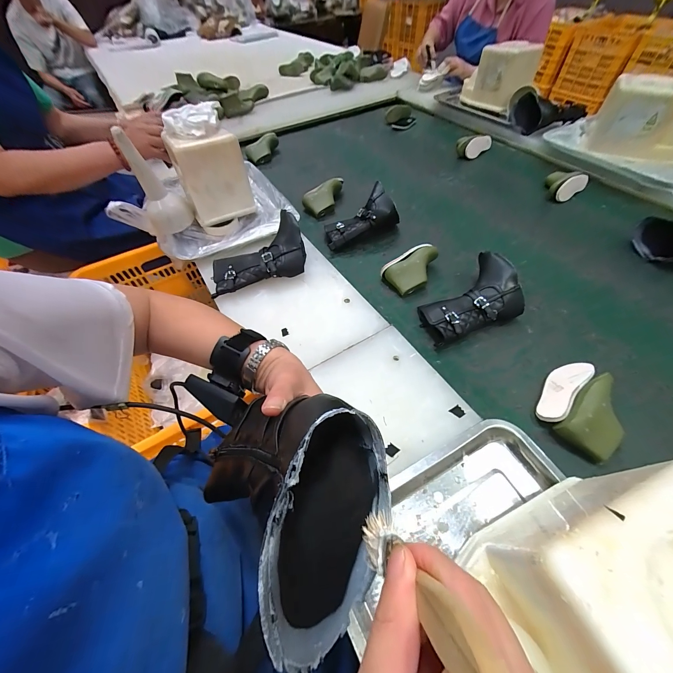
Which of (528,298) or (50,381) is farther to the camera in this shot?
(528,298)

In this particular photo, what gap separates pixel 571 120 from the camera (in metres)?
0.969

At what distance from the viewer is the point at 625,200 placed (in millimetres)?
802

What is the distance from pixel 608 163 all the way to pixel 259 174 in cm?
97.1

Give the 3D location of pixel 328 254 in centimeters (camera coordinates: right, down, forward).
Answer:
(-2.0, -19.5, 69.4)

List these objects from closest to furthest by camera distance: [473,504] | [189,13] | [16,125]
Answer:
[473,504] < [16,125] < [189,13]

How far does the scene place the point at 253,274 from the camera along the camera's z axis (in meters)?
0.557

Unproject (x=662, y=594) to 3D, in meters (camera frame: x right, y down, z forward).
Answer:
(0.191, 0.152, 0.170)

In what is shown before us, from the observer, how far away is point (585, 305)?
57.8 cm

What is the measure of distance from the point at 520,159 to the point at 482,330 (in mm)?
815

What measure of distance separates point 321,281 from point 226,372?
1.069ft

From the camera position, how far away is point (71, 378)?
217 millimetres

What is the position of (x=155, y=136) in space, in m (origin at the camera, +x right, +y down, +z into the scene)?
(-0.390, -0.431, 0.623)

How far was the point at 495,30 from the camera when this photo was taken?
1.289 meters

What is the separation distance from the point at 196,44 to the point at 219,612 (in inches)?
95.72

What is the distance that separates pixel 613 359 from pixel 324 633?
0.621 meters

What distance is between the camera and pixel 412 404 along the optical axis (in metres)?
0.429

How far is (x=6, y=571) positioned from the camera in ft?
0.397

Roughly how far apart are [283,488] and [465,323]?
486mm

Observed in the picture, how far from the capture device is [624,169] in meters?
0.797

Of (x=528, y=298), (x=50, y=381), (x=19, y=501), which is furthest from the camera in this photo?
(x=528, y=298)

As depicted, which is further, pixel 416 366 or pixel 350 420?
pixel 416 366
